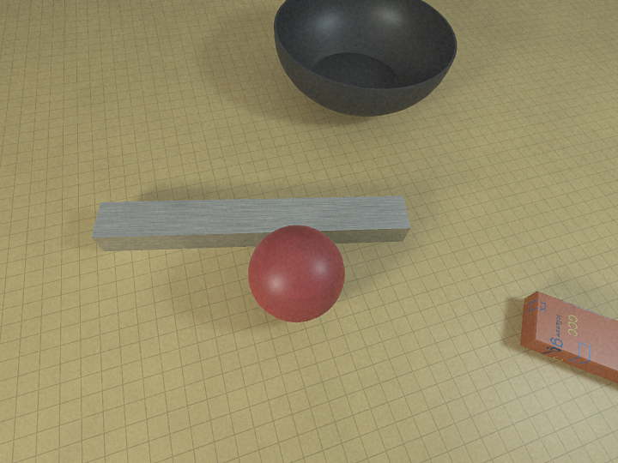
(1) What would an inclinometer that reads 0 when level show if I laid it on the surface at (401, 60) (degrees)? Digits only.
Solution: 37
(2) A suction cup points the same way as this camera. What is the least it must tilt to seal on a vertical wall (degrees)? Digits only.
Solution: 60
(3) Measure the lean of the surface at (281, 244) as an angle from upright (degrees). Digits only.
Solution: 67
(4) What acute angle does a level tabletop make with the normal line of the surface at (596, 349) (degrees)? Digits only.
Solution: 90
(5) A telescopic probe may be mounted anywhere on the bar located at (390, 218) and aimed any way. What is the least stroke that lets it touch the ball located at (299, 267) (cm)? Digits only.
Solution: 0.7
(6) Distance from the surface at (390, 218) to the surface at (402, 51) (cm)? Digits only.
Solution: 19.9
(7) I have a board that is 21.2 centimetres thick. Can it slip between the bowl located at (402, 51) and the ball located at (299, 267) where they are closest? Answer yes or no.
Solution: no
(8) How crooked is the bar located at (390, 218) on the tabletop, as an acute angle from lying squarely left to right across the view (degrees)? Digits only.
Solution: 4
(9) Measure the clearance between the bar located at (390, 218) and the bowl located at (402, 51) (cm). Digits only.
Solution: 7.2
